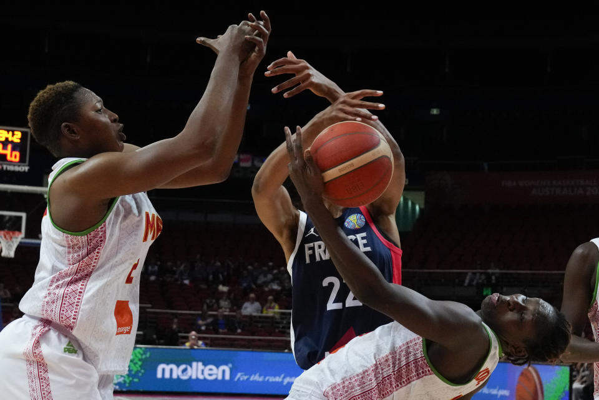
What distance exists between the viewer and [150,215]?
8.45ft

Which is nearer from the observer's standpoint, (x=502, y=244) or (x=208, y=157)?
(x=208, y=157)

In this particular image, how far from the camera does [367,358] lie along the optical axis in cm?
254

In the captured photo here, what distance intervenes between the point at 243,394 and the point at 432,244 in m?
9.83

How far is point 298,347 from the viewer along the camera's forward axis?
126 inches

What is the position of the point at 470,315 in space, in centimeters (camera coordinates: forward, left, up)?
(236, -61, -41)

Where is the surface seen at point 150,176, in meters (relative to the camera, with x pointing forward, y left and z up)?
(2.24, 0.51, 0.08)

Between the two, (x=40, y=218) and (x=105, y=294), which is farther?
(x=40, y=218)

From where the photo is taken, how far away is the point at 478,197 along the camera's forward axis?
21.2m

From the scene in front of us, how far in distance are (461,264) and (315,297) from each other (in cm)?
1574

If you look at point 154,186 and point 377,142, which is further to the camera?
point 377,142

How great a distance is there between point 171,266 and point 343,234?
16924 millimetres

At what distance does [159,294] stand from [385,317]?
49.4 ft

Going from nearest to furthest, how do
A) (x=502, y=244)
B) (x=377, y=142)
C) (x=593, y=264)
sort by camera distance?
(x=377, y=142) < (x=593, y=264) < (x=502, y=244)

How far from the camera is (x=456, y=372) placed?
243cm

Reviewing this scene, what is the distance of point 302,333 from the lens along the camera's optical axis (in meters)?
3.22

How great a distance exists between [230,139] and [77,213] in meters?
0.66

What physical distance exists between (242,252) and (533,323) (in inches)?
722

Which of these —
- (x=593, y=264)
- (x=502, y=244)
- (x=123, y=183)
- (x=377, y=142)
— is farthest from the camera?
(x=502, y=244)

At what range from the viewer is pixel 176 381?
1134cm

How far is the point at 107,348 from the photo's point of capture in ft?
7.86

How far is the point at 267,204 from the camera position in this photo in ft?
11.3

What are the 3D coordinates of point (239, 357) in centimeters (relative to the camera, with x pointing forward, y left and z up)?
(1150, 103, -272)
